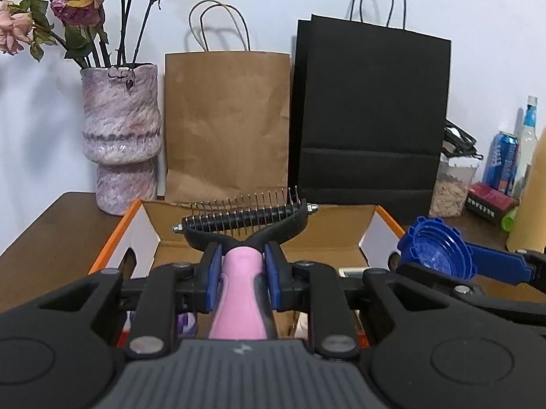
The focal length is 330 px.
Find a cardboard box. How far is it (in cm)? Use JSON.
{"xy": [337, 237], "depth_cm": 43.9}
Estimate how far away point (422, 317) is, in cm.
6.3
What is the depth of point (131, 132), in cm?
46.0
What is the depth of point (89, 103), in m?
0.44
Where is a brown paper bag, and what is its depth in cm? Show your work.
Location: (227, 102)
Opposite edges: (165, 101), (289, 101)
Span in pixels = 289 - 165 = 124 px
Actual span ~ 20.4 cm
Depth = focal length * actual span / span in pixels = 330 * 20.4 / 124 = 54.3 cm
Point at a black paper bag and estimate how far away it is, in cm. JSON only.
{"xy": [368, 86], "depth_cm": 45.8}
